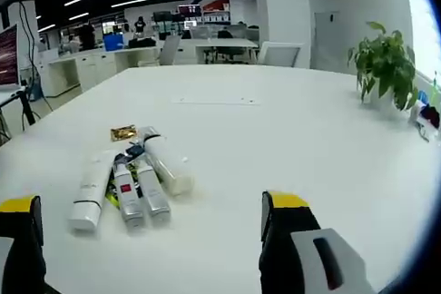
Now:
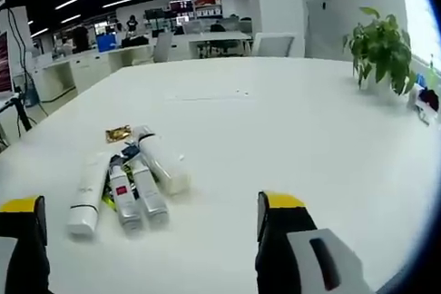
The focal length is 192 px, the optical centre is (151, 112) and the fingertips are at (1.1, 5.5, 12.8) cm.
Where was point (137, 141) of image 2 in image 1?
[142, 141]
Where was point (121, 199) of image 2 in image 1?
[124, 196]
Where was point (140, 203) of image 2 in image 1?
[143, 202]
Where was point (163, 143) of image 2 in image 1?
[168, 144]
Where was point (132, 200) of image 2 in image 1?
[135, 198]
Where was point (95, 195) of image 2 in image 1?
[99, 191]
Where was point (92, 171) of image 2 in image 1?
[96, 167]
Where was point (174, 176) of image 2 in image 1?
[178, 177]
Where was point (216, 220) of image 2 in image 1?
[218, 222]
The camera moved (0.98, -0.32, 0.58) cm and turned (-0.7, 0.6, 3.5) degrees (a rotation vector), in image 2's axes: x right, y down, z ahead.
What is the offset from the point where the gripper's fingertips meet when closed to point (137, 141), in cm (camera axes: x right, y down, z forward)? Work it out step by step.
Match in image 1: (142, 141)
Lens distortion: small
Without the rotation = (142, 141) rotated by (0.7, -0.6, -3.5) degrees = (142, 139)
Disparity in x = 142 − 137 = 5 px, too small to triangulate
Estimated depth ≈ 38.3 cm
Right of the camera = (x − centre x) × depth ÷ focal length = (137 − 151) × 38.3 ÷ 192 = -2.8 cm
Down from the camera = (y − centre y) × depth ÷ focal length = (141 − 112) × 38.3 ÷ 192 = 5.8 cm
From the fingertips = (right, down, depth) − fingertips = (-2.8, 5.8, 38.3) − (1.1, 5.5, 12.8) = (-3.9, 0.3, 25.5) cm
Would closing now pinch that exact spot? no
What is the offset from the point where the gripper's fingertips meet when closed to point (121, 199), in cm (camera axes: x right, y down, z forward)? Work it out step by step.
Match in image 1: (124, 196)
Lens distortion: small
Without the rotation = (124, 196) rotated by (0.7, -0.6, -3.5) degrees = (127, 195)
Disparity in x = 127 − 121 = 6 px, too small to triangulate
Estimated depth ≈ 24.3 cm
Right of the camera ≈ -4.1 cm
Down from the camera ≈ 11.9 cm
From the fingertips = (right, down, depth) − fingertips = (-4.1, 11.9, 24.3) − (1.1, 5.5, 12.8) = (-5.2, 6.4, 11.5) cm
Would closing now pinch that exact spot? no
